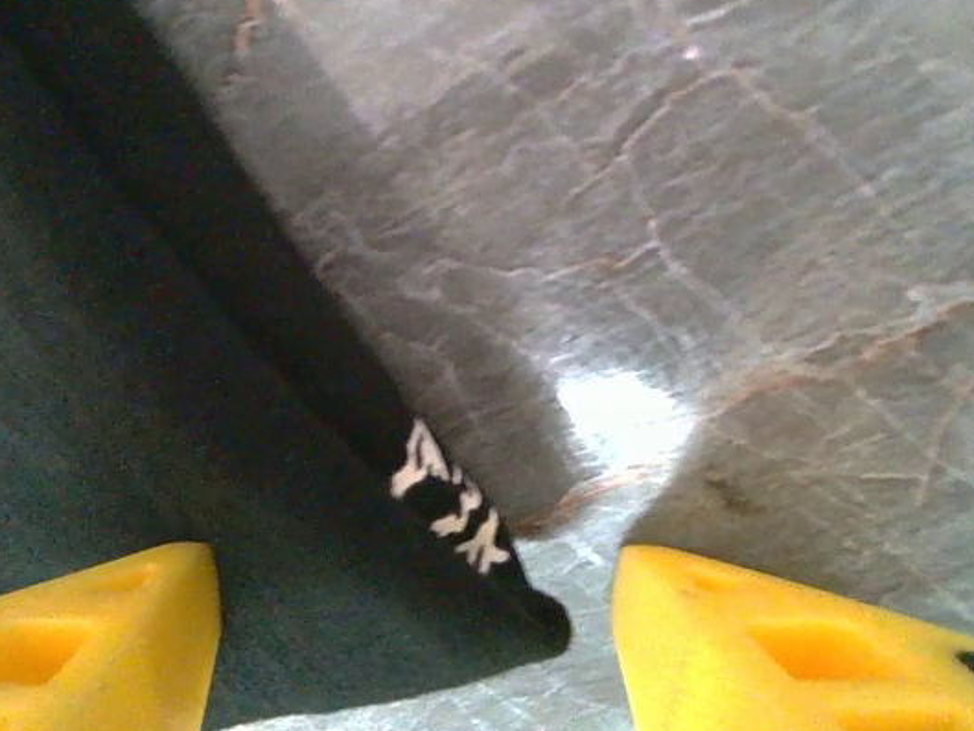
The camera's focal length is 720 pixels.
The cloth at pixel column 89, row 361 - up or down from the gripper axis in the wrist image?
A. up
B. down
A. up
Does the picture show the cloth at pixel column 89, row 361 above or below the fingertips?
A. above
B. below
A. above
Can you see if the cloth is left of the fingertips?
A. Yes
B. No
A. Yes
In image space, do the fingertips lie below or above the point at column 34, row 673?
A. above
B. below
A. above
